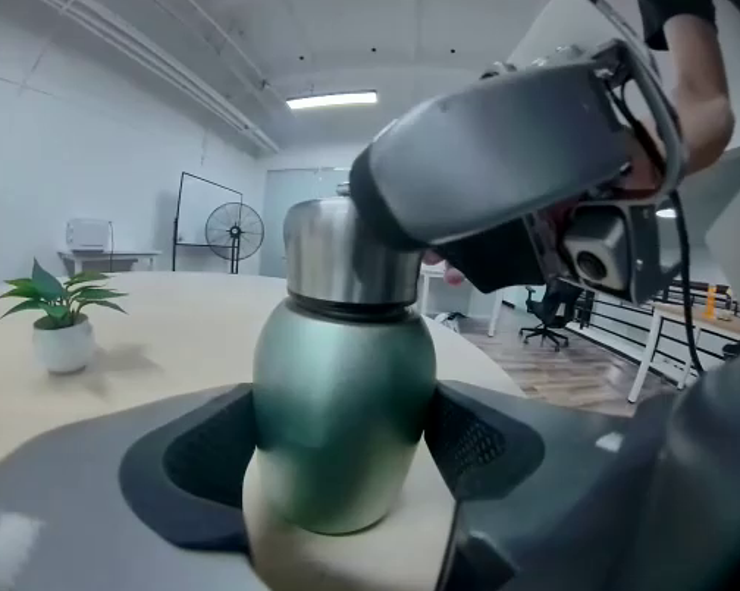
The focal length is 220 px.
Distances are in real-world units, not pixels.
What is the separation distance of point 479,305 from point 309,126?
4331mm

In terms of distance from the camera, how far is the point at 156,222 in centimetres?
176.4

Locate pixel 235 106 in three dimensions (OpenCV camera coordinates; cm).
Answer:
(-196.5, -286.0, 227.0)

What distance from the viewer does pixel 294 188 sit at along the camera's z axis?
3.474 meters

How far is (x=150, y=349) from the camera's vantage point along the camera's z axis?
0.549 feet

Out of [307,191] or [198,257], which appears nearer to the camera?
[198,257]

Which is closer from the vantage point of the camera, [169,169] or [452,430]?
[452,430]

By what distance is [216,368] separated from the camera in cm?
17.7

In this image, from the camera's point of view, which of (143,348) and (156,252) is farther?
(156,252)

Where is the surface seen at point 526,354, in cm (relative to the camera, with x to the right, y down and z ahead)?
(165.9, 63.9, 212.4)

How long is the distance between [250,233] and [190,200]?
0.916 meters

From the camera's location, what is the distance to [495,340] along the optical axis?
248.7 cm

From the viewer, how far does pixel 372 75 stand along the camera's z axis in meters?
2.289

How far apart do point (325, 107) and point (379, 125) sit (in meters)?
1.024

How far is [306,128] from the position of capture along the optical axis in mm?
3281

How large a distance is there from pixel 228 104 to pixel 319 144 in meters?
1.756

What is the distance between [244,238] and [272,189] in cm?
137.6

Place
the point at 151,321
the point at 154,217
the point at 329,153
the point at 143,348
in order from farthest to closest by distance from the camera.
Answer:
the point at 329,153
the point at 154,217
the point at 151,321
the point at 143,348

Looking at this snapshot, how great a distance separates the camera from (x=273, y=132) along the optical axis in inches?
128.23

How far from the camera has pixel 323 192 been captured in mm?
3449

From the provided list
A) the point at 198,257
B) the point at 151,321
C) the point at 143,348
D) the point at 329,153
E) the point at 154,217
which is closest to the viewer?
the point at 143,348

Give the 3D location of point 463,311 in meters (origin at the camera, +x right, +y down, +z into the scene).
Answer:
(1.519, 0.275, 3.538)

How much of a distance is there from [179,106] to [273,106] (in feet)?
5.083
